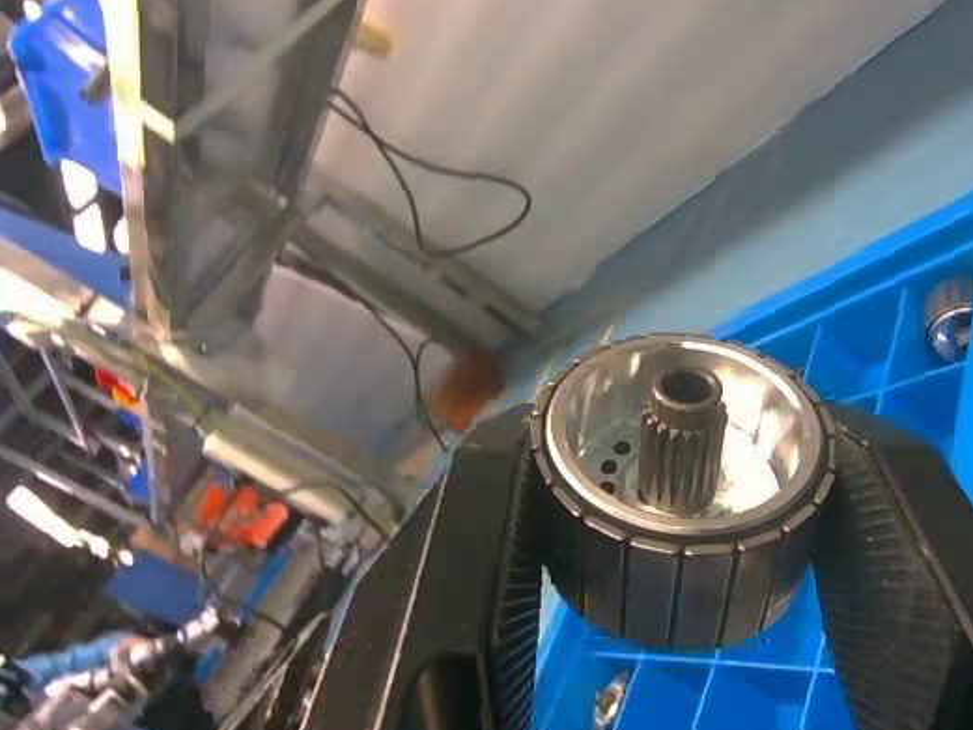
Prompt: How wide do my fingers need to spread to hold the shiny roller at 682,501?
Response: 3.0 cm

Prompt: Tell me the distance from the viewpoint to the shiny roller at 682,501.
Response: 8.1 cm

